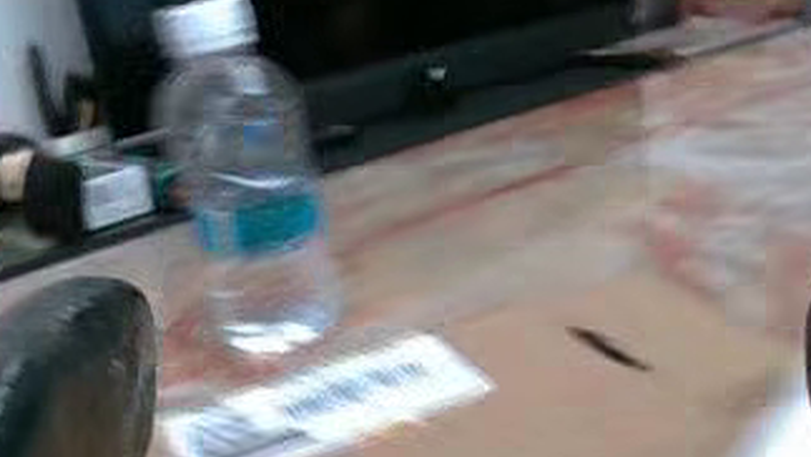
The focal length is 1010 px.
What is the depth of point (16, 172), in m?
1.41
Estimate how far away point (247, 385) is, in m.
0.36
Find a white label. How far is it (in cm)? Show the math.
Pixel: (332, 405)
Edges: (177, 455), (467, 364)
Apparent size = √((467 - 177)² + (455 - 364)²) = 304 px
True size ≈ 9.9 cm
Depth = focal length × true size / apparent size = 1010 × 9.9 / 304 = 32.9 cm
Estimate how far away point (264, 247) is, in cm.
40.2
